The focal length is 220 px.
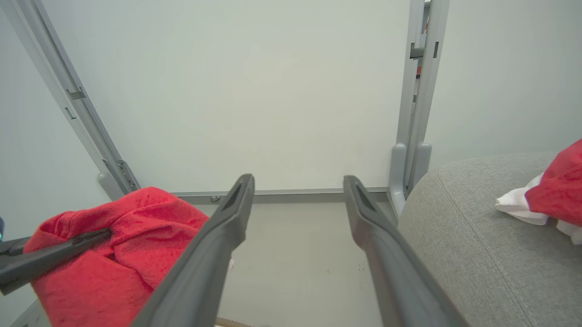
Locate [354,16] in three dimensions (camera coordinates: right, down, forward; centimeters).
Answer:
(13.9, -32.2, 48.3)

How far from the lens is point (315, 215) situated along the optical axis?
0.73 metres

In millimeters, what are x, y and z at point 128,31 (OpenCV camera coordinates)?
(-416, -334, 545)

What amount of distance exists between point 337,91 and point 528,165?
0.39 metres

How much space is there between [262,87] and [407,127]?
40.2cm

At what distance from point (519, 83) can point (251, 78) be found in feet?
2.11

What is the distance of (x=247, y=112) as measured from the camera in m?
0.62

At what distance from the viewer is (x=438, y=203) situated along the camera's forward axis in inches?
12.33

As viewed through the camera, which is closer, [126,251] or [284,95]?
[126,251]

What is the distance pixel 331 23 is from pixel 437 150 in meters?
0.44

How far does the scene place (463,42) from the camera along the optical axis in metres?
0.48

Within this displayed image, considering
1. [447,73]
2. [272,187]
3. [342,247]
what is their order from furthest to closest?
[272,187] → [342,247] → [447,73]

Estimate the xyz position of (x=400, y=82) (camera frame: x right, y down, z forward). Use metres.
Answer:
(0.265, -0.196, 0.540)

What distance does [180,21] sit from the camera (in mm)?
522

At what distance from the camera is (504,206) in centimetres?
22.7

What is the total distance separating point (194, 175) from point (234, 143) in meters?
0.21

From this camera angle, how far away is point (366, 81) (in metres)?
0.55

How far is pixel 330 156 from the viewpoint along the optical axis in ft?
2.18

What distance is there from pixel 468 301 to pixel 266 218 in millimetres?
597

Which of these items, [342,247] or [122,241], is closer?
[122,241]

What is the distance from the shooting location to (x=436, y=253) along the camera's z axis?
0.921ft

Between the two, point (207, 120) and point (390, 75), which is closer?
point (390, 75)

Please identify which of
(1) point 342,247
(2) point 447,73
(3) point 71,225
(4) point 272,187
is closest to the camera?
(3) point 71,225
